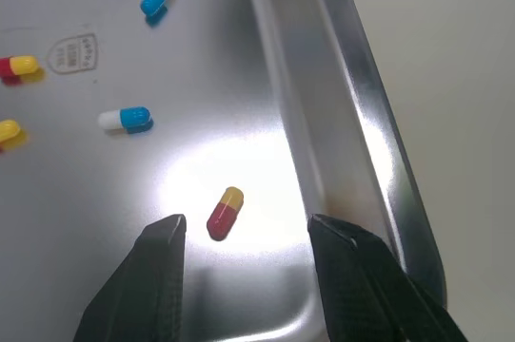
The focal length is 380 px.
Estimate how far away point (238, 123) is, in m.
0.14
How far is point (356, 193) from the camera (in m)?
0.12
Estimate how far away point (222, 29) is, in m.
0.16
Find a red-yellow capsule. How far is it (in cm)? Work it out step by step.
Position in the image: (225, 211)
Edge pixels: (211, 238), (239, 189)
Span in the image = √((239 - 211)² + (238 - 189)²) = 56 px
Real span ≈ 2.0 cm
Depth = focal length × real span / span in the image = 380 × 2.0 / 56 = 13.6 cm
